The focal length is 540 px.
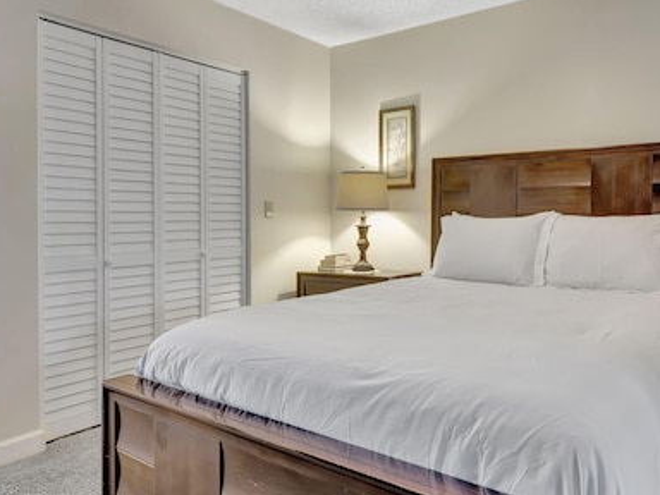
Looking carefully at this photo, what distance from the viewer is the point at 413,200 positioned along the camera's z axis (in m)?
3.96

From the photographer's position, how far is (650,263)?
2426mm

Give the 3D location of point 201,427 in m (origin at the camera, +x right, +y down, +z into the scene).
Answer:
(-0.37, 0.53, 1.67)

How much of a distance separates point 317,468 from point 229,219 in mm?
2611

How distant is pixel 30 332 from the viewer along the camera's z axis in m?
2.83

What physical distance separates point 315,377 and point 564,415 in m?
0.67

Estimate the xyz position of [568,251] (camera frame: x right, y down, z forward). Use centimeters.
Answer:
(123, 2, 266)

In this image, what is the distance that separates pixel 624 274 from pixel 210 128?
8.72 ft

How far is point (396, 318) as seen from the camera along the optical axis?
6.32ft

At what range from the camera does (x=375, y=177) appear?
12.6ft

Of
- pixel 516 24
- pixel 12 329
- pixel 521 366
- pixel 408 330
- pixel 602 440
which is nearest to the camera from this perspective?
pixel 602 440

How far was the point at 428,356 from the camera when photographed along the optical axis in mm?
1436

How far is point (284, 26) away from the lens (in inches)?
156

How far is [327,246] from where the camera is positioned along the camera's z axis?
451cm

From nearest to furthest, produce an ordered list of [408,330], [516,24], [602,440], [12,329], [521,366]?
[602,440] → [521,366] → [408,330] → [12,329] → [516,24]

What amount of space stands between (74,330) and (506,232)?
7.79 feet

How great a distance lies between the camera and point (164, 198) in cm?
341

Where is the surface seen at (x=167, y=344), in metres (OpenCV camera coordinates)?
(-0.55, 0.33, 1.96)

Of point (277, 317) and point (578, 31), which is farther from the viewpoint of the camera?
point (578, 31)

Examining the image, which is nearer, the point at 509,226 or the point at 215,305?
the point at 509,226

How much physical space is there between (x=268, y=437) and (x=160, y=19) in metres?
2.72

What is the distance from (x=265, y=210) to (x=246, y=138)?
0.53 metres

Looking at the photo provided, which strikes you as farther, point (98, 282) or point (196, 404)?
point (98, 282)
